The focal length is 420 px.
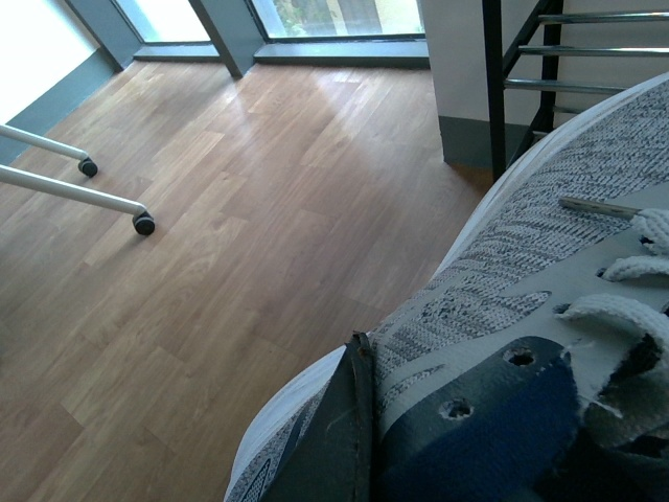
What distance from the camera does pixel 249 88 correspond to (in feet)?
4.606

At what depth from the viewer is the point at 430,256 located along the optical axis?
2.381ft

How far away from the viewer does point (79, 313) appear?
961 millimetres

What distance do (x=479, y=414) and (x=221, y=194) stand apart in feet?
3.506

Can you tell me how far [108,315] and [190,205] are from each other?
0.332 meters

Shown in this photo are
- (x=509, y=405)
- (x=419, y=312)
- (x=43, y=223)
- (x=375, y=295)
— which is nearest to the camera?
(x=509, y=405)

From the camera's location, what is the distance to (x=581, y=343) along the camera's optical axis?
0.074m

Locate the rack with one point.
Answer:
[548,53]

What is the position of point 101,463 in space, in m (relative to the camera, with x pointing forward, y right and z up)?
(0.704, -0.395, -0.352)

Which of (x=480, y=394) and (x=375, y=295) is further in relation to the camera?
(x=375, y=295)

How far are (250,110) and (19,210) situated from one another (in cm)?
86.0

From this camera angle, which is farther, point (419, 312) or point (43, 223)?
point (43, 223)

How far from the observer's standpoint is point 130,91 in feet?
5.796

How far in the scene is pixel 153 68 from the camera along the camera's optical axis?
73.06 inches

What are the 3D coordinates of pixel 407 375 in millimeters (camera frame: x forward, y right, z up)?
(81, 14, -23)

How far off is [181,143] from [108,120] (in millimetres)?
553

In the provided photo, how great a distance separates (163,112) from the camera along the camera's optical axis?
1511mm

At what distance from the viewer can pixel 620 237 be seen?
3.65 inches
